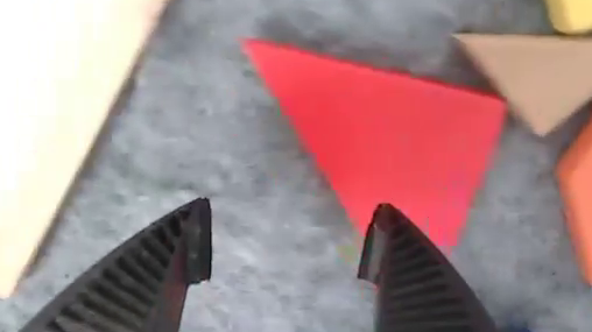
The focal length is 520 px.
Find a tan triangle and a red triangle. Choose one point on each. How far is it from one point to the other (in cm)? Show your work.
Tan triangle: at (545, 77), depth: about 13.0 cm
Red triangle: at (388, 135), depth: about 13.7 cm
Offset in the image plane: about 3.9 cm
Depth offset = 13.7 - 13.0 = 0.7 cm
Straight-line distance = sqrt(offset in the image plane^2 + depth offset^2) = sqrt(3.9^2 + 0.7^2) = 4.0 cm
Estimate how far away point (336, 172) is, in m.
0.142
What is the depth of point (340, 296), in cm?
15.7
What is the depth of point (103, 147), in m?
0.145
